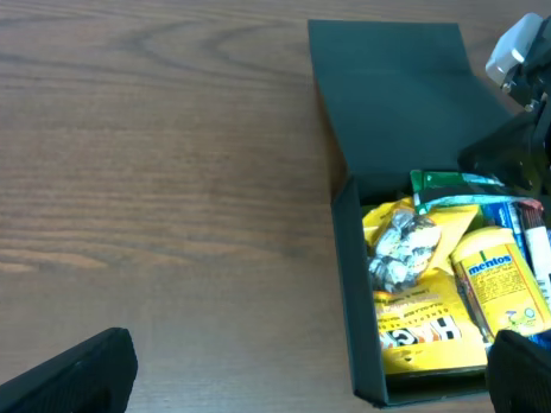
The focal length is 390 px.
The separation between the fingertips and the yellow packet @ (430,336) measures 0.240 m.
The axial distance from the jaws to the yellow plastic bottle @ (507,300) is 0.175 m.
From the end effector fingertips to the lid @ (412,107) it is 0.360 m.
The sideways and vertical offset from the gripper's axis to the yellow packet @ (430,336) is 0.097 m to the right and 0.149 m down.
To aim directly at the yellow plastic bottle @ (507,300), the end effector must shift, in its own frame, down.
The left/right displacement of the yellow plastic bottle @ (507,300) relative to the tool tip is 0.160 m to the right.
